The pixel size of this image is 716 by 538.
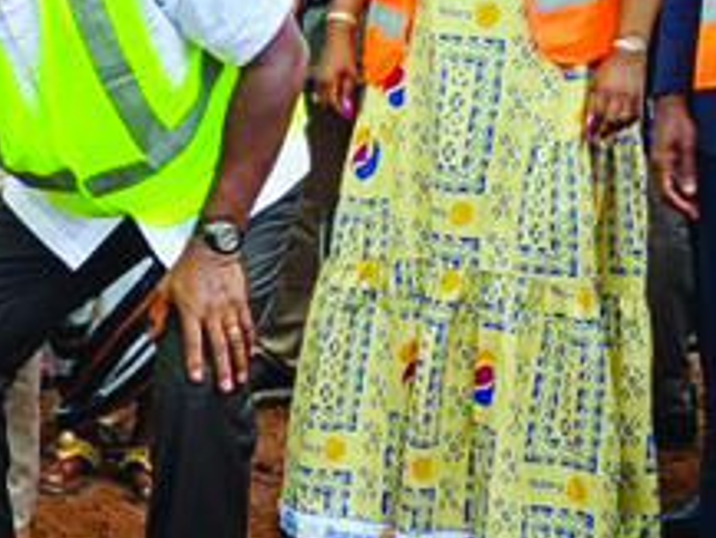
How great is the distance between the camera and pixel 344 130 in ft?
19.0

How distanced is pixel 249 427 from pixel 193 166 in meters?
0.48

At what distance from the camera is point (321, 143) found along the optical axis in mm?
5835

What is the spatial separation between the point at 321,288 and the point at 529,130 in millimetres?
604

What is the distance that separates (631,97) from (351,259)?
2.43 feet

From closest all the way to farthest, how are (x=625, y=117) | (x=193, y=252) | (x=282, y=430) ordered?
(x=193, y=252) → (x=625, y=117) → (x=282, y=430)

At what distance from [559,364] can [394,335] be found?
38cm

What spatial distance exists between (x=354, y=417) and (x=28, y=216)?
1.19m

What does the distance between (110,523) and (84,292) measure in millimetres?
1300

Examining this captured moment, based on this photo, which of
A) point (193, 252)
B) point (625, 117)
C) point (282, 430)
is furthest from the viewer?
point (282, 430)

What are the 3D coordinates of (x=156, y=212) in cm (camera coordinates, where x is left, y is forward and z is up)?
(35, 358, 10)

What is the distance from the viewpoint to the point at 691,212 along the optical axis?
4.02 metres

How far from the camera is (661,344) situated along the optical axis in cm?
542

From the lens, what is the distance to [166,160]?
11.7 feet

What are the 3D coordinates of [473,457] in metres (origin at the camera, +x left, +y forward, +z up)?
(-0.25, 4.61, -0.41)

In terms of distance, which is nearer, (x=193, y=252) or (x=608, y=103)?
(x=193, y=252)

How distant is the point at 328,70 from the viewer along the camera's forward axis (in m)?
4.72

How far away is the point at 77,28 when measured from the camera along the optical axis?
346 cm

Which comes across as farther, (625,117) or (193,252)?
(625,117)

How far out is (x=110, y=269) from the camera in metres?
3.71

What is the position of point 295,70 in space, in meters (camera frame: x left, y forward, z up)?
(0.11, 3.60, 0.35)

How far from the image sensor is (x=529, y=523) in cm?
448

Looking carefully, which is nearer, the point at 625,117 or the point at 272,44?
the point at 272,44
